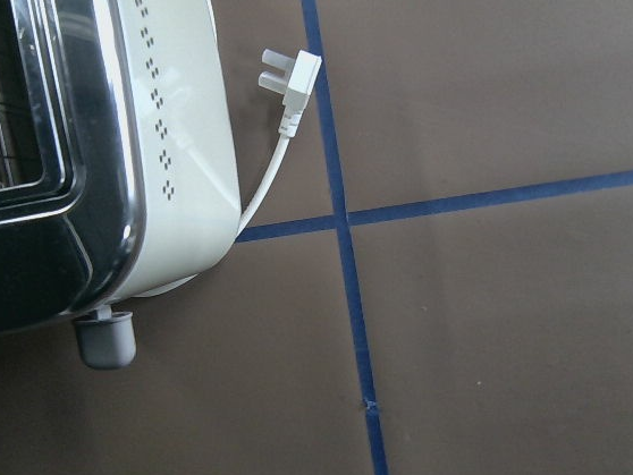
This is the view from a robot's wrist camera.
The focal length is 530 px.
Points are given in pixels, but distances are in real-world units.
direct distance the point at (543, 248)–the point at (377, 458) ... 0.19 m
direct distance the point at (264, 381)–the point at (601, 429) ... 0.23 m
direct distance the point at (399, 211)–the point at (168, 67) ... 0.18 m
